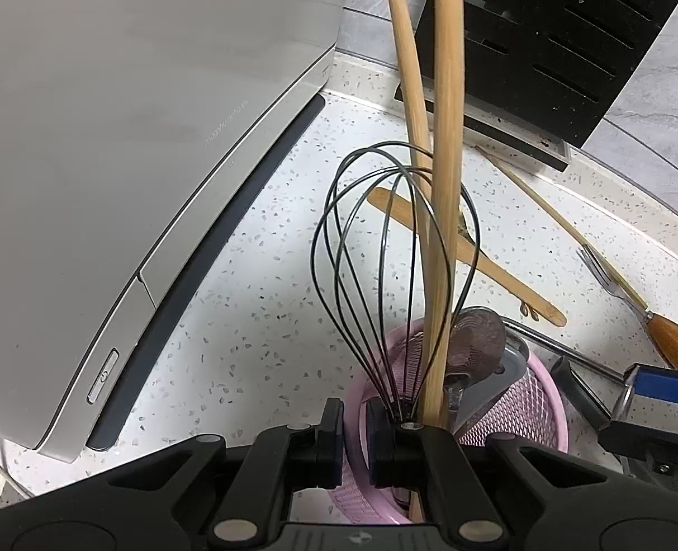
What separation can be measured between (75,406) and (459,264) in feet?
0.859

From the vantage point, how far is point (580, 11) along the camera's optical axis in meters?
0.212

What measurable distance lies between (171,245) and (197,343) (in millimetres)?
63

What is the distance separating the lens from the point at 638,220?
36.2 cm

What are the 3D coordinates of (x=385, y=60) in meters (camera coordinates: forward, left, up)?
(0.361, -0.042, 0.206)

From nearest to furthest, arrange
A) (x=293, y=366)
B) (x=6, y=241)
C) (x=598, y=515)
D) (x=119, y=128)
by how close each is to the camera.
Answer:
(x=598, y=515), (x=6, y=241), (x=119, y=128), (x=293, y=366)

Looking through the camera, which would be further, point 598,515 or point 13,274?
point 13,274

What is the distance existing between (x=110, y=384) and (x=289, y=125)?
255mm

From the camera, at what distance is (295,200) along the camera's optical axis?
0.309 meters

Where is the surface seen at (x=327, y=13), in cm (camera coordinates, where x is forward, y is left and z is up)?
(28.3, 1.2, 20.6)

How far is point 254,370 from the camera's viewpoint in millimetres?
236

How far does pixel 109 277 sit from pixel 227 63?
0.384 ft

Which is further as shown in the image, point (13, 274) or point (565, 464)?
point (13, 274)

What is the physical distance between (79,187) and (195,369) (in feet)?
0.454

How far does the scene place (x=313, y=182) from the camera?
0.322m

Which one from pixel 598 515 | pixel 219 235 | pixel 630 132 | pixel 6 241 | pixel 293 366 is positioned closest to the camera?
pixel 598 515

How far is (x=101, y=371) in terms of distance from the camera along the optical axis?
17.7cm

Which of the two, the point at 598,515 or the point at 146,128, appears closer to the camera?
the point at 598,515

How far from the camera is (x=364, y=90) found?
38.2 cm

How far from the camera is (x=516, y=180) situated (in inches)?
14.34

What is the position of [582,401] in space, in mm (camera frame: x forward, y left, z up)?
(246, -170, -86)

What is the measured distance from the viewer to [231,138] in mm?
232

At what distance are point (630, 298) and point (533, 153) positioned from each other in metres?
0.160
